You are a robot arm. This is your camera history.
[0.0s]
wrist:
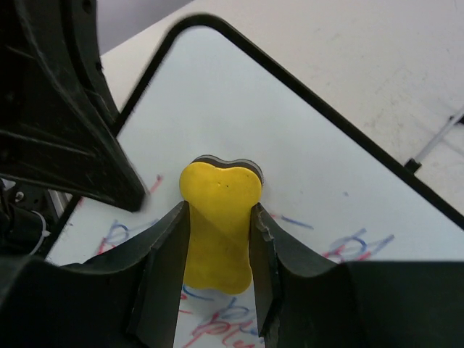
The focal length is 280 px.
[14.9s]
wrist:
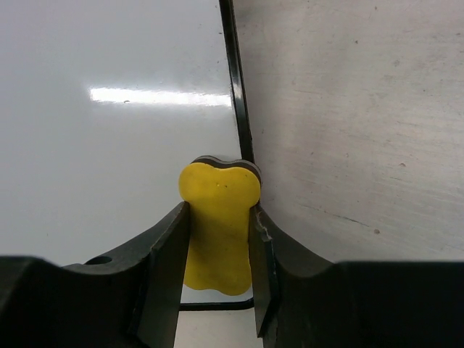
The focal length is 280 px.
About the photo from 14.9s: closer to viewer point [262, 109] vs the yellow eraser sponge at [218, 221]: The yellow eraser sponge at [218, 221].
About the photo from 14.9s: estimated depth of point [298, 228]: 16.3 centimeters.
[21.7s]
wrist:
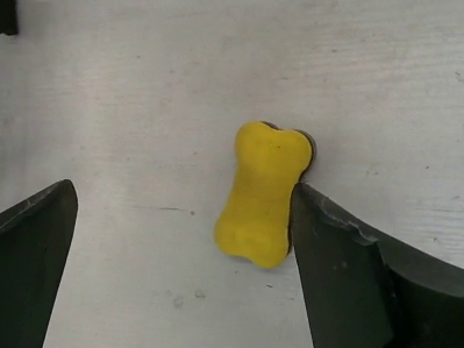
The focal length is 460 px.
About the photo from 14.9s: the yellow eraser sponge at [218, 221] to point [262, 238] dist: 5.0 centimeters.
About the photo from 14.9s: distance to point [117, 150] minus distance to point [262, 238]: 6.8 centimeters.
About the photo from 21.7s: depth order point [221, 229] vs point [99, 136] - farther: Point [99, 136].
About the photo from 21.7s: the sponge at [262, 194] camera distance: 23.5 centimeters.
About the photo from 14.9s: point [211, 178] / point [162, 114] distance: 4.6 centimeters.
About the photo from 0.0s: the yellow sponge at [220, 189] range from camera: 13.5 centimeters.
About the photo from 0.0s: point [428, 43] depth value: 39.2 centimeters.
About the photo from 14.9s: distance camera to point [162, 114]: 15.1 centimeters.
